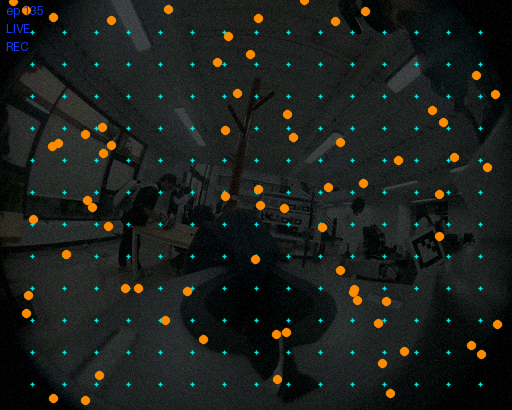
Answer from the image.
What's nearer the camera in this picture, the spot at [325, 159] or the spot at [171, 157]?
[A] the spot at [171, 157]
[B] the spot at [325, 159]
[B] the spot at [325, 159]
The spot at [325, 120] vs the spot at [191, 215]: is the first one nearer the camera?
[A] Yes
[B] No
[A] Yes
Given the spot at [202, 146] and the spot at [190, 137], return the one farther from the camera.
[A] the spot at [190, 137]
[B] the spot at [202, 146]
[B] the spot at [202, 146]
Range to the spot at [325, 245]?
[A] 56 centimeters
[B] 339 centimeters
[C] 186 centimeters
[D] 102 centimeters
[B] 339 centimeters
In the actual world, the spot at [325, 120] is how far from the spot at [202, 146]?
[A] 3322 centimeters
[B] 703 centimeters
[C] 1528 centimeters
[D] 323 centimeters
[D] 323 centimeters
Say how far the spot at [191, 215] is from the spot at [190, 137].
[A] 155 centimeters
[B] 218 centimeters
[B] 218 centimeters
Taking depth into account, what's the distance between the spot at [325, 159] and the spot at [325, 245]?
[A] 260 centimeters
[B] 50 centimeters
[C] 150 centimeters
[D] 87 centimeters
[A] 260 centimeters
